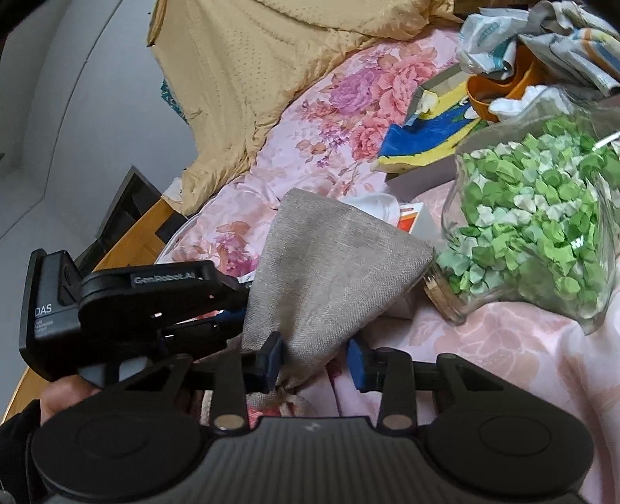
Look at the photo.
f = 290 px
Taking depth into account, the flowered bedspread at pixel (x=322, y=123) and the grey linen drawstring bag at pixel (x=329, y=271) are 494 mm apart.
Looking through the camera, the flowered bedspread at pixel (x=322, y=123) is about 553 mm away.
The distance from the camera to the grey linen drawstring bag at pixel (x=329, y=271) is 167 mm.
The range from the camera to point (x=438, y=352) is 144 mm.
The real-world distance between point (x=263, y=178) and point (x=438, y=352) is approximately 527 mm.
